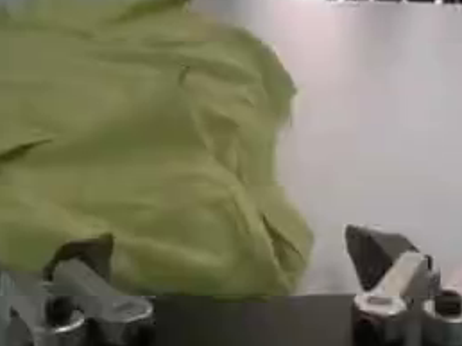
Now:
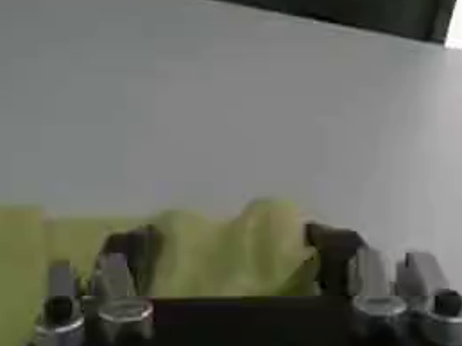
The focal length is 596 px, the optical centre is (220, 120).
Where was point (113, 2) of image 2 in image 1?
out of view
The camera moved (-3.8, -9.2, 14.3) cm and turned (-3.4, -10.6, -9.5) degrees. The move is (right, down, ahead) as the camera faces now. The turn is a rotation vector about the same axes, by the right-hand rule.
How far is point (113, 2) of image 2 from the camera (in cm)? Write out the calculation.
Same point in image 1: out of view, so can't triangulate
Depth ≈ 43.0 cm
